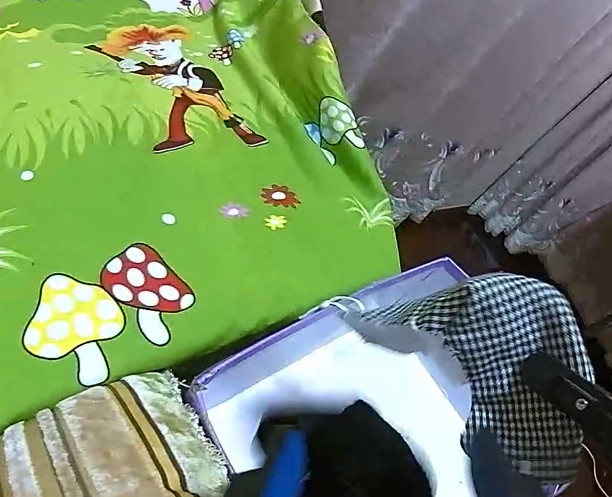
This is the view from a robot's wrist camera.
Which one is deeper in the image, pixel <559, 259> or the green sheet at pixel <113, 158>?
pixel <559, 259>
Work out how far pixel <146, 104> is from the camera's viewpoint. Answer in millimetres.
373 millimetres
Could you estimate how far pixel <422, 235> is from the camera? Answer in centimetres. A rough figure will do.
158 centimetres
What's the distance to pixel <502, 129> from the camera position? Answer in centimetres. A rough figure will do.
109 centimetres
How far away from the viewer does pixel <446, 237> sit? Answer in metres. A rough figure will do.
1.67 metres
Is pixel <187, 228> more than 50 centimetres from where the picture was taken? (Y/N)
N
